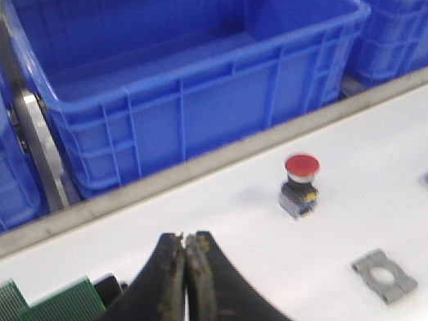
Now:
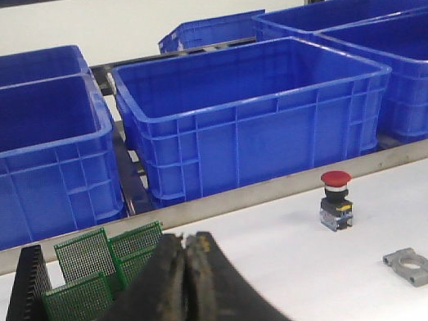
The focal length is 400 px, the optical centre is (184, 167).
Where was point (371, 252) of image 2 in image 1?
[338, 252]
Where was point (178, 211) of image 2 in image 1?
[113, 199]
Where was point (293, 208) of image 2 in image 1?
[247, 182]
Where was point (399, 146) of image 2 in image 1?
[363, 93]
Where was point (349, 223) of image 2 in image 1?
[312, 208]
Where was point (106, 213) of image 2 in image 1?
[19, 214]
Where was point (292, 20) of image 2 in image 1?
out of view
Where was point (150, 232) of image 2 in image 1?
[79, 291]
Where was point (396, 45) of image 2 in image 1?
out of view
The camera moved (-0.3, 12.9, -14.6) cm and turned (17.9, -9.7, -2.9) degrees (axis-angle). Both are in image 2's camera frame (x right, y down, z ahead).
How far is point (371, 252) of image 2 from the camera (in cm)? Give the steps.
Same point in image 1: (338, 252)
Lens distortion: small
With the camera's turn undone = (338, 252) rotated by (-17.9, 9.7, 2.9) degrees = (442, 425)
Disparity in y = 425 − 252 = 173 px
Pixels from centre = 425 − 167 = 258 px
Depth = (focal length × move down − pixels from centre × move ahead) / disparity = (400 × 12.9 − 258 × (-14.6)) / 173 = (5160 − (-3766.8)) / 173 = 8926.8 / 173 = 51.6 cm
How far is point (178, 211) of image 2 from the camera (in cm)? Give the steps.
Same point in image 1: (113, 199)
Lens distortion: small
With the camera's turn undone = (113, 199) rotated by (-17.9, 9.7, 2.9) degrees = (174, 329)
Disparity in y = 329 − 211 = 118 px
Pixels from centre = 329 − 167 = 162 px
Depth = (focal length × move down − pixels from centre × move ahead) / disparity = (400 × 12.9 − 162 × (-14.6)) / 118 = (5160 − (-2365.2)) / 118 = 7525.2 / 118 = 63.8 cm
